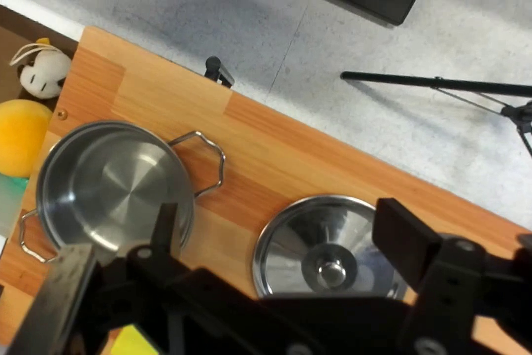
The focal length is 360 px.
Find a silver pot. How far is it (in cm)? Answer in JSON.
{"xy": [113, 173], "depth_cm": 24.9}
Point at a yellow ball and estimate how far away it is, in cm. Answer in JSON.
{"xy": [12, 126], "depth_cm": 28.4}
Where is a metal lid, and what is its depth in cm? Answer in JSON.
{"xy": [318, 257], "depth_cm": 24.1}
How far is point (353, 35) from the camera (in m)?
0.754
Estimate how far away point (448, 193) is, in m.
0.226
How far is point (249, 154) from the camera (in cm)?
23.8
